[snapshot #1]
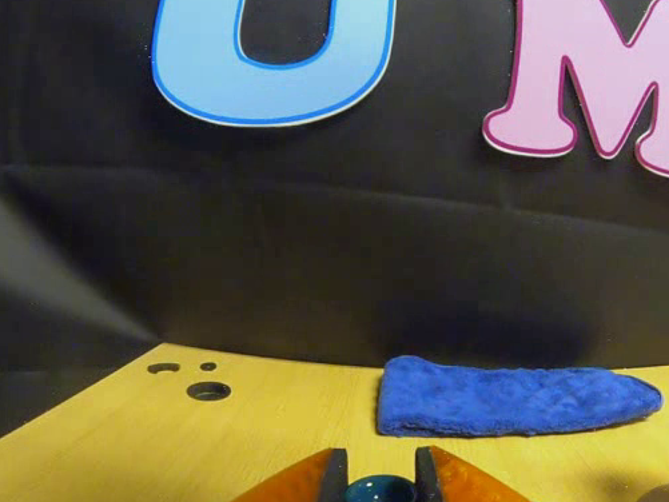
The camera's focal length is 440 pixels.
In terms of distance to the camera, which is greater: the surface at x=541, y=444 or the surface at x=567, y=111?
surface at x=567, y=111
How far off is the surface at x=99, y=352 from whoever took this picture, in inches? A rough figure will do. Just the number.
23
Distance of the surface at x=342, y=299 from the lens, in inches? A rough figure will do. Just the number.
21
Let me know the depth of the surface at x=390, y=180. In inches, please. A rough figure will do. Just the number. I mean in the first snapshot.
18
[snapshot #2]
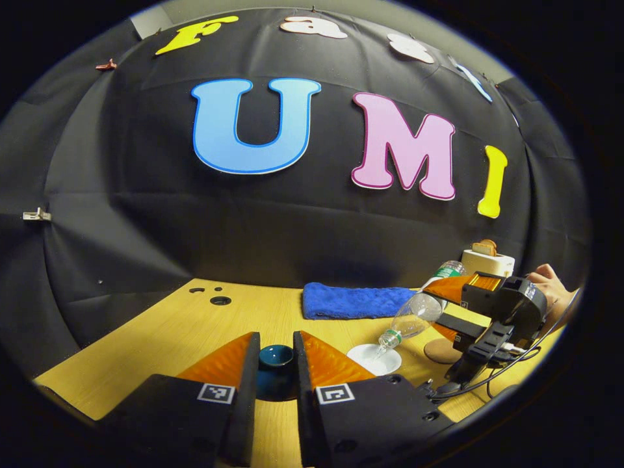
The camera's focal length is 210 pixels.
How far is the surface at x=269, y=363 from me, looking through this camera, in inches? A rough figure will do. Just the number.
4
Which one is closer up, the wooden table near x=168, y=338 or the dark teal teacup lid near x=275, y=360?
dark teal teacup lid
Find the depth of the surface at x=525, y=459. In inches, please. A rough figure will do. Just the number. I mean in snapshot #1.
13
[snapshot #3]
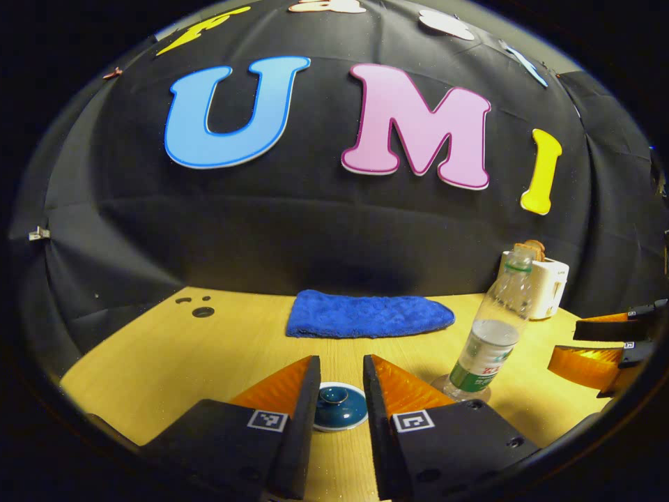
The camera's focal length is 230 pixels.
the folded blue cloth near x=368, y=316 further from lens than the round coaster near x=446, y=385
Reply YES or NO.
YES
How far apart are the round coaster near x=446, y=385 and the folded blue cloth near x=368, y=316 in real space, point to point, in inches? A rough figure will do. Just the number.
10
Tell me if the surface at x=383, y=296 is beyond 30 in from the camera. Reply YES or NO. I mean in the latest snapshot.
NO
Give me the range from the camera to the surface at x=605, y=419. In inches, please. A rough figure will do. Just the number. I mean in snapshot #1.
14
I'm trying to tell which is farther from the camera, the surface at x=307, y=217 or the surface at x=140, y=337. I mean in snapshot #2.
surface at x=307, y=217
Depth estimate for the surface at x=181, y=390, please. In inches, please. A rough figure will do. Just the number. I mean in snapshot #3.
7
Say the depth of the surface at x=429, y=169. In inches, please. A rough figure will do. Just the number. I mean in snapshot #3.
16
